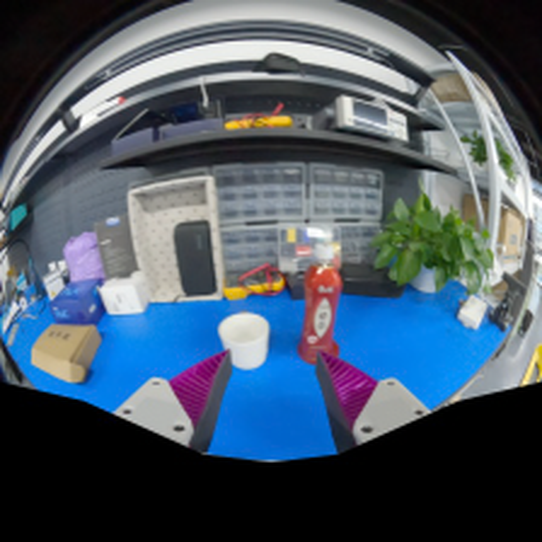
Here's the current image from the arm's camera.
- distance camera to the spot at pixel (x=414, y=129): 64cm
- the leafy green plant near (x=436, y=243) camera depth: 47cm
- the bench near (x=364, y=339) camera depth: 43cm
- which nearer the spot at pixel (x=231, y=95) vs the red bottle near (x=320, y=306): the red bottle near (x=320, y=306)
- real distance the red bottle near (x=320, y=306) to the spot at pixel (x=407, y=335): 28cm
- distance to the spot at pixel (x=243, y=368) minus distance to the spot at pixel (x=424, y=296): -20cm
